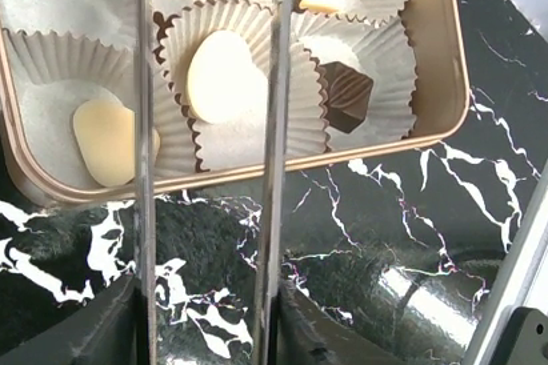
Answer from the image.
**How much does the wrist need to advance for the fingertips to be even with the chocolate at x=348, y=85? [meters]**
0.126 m along the approach axis.

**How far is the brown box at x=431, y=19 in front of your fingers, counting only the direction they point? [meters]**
Around 0.135 m to go.

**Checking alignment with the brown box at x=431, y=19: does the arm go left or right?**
Right, no doubt.

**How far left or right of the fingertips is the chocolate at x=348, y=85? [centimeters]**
Maybe 6.4 cm to the right.

